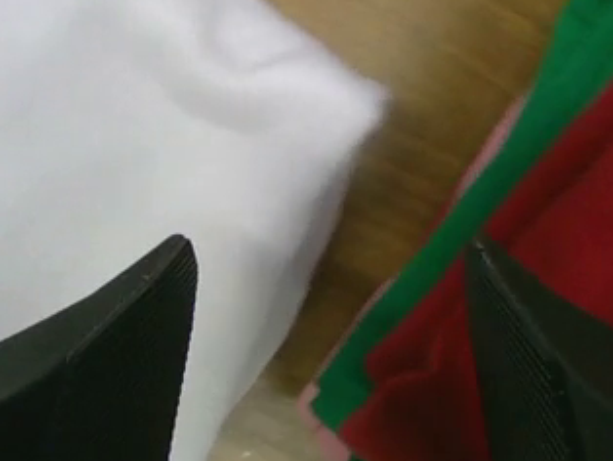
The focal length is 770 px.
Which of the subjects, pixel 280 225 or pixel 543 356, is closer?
pixel 543 356

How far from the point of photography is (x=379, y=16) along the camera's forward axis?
0.224 m

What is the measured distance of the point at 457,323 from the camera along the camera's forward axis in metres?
0.154

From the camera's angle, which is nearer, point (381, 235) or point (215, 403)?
point (215, 403)

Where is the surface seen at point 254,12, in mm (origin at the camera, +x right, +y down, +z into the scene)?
(-14, -58, 200)

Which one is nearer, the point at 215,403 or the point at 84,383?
the point at 84,383

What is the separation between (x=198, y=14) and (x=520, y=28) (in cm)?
10.1

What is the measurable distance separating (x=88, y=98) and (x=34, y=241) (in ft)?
0.123

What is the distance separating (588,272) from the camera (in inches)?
5.73

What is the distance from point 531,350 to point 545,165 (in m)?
0.073

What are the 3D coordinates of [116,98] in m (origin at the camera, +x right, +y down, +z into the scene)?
(-0.048, -0.033, 0.194)

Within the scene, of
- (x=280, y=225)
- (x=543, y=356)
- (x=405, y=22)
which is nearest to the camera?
(x=543, y=356)

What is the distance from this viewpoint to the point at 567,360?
8.6cm

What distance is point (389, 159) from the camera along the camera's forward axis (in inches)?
9.13

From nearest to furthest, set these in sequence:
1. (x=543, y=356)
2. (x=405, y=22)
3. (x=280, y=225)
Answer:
(x=543, y=356) < (x=280, y=225) < (x=405, y=22)

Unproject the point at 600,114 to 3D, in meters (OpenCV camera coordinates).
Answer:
(0.060, -0.023, 0.150)

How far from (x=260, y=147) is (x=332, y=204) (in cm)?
2.6

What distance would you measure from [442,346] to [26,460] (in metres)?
0.089

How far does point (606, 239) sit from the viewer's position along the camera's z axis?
0.144m

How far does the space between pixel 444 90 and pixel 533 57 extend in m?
0.031

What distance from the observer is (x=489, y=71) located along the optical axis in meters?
0.232

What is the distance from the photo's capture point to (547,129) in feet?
0.572

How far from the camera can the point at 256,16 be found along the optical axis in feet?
0.653
